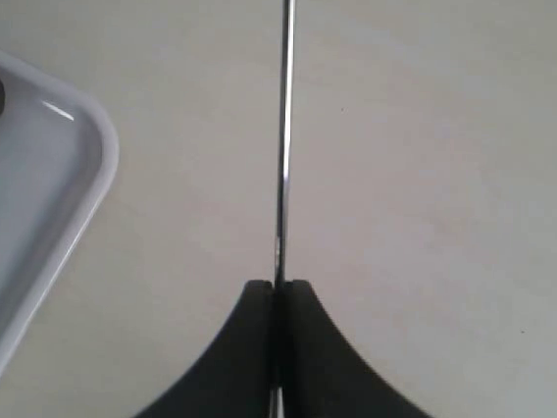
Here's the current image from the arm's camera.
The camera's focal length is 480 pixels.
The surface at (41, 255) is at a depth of 20 cm.
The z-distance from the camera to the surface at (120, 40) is 22 cm.
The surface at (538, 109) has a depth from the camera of 22 cm.
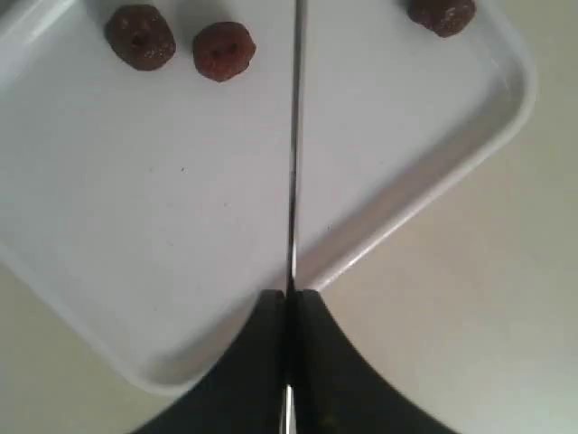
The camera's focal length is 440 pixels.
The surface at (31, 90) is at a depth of 21 cm.
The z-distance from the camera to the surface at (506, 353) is 25 cm.
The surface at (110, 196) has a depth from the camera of 22 cm.
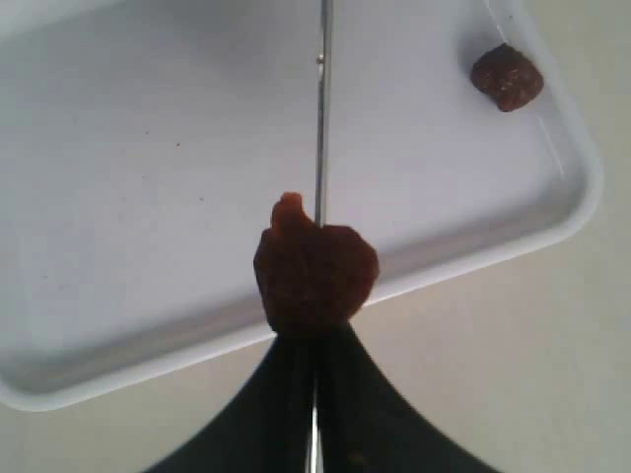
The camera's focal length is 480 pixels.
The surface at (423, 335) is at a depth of 19 cm.
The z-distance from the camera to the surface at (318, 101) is 21 cm.
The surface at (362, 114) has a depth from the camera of 21 cm.
